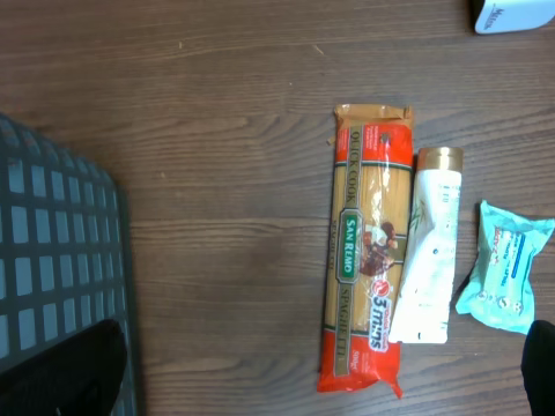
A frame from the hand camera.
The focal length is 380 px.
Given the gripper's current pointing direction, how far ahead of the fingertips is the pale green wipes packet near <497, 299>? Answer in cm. about 24.3 cm
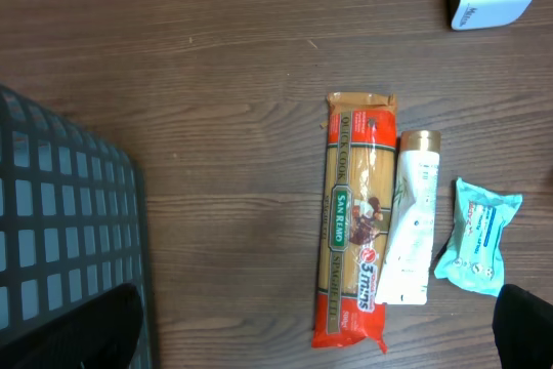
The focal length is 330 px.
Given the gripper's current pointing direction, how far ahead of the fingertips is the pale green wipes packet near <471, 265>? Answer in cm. about 24.3 cm
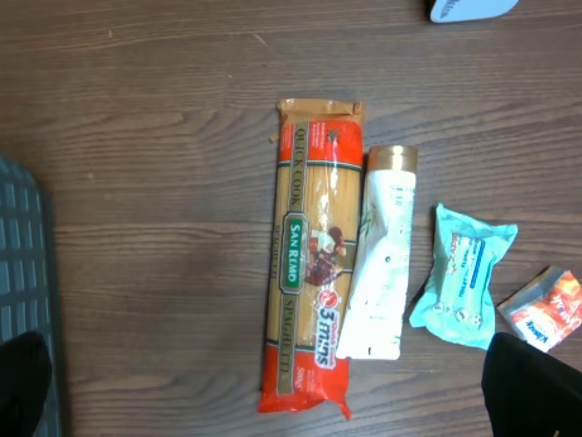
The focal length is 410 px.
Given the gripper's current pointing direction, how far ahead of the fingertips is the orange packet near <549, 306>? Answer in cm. about 23.8 cm
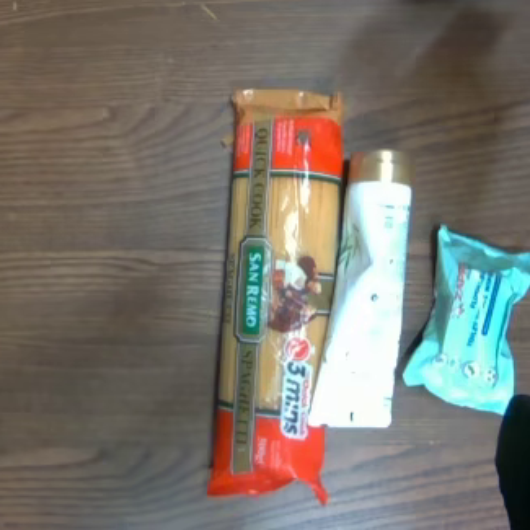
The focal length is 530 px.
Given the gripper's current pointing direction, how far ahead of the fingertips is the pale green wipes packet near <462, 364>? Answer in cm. about 24.3 cm
